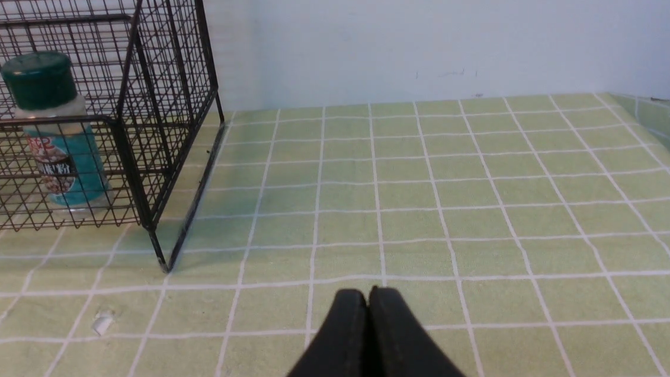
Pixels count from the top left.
Which has more distance from the camera: the surface at <19, 182> or the surface at <95, 352>? -> The surface at <19, 182>.
Estimate the distance that separates the surface at <301, 219> and the surface at <19, 182>. (in millimeters) No need to be exact. -> 269 mm.
Find the depth of the surface at <478, 185>. (in millimeters) No need to be exact. -> 439 mm.
From this vantage point, how far off is the surface at <127, 361>? (in millimeters) No need to be exact. -> 312 mm.
Say the depth of the surface at <69, 2>. (in millimeters) No need to be exact. -> 523 mm.
Roughly how far is the surface at <478, 185> from the surface at <69, 2> in the actual scene? (in millimeters) No need to be exact. -> 419 mm.
What's the depth to the surface at <403, 370>? (in millimeters) No need to be exact. -> 79 mm.
